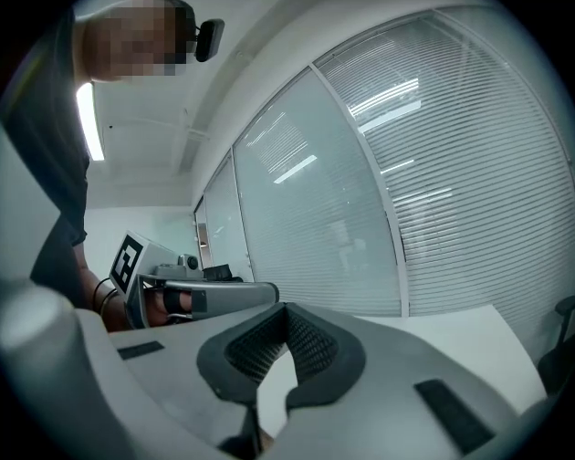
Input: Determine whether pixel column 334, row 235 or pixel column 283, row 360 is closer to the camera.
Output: pixel column 283, row 360
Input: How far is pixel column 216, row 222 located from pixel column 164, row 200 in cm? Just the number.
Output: 176.5
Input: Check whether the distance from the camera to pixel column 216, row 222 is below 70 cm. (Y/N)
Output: N.
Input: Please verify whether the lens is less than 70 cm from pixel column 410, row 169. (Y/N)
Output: Y.
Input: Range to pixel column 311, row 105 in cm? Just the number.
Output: 67.0
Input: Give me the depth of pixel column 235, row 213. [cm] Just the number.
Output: 126.7
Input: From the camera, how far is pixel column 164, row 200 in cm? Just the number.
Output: 221.7
